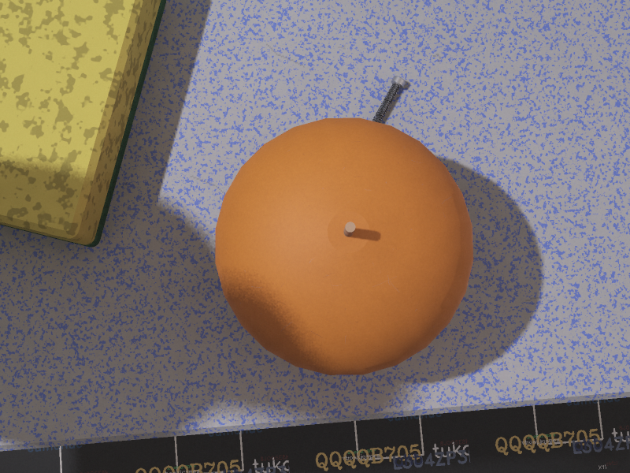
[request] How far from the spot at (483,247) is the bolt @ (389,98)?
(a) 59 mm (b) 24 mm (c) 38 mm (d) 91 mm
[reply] a
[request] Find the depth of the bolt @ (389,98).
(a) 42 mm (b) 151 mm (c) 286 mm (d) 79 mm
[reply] c
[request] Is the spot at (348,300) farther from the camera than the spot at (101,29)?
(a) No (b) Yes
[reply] a
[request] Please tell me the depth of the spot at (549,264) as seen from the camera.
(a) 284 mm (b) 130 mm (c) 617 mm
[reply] a
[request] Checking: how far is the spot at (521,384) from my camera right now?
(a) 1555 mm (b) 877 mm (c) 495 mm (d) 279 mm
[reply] d
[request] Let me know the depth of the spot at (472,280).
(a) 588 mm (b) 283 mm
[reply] b
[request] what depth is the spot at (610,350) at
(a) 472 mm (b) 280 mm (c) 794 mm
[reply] b
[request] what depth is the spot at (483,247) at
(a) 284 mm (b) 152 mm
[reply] a
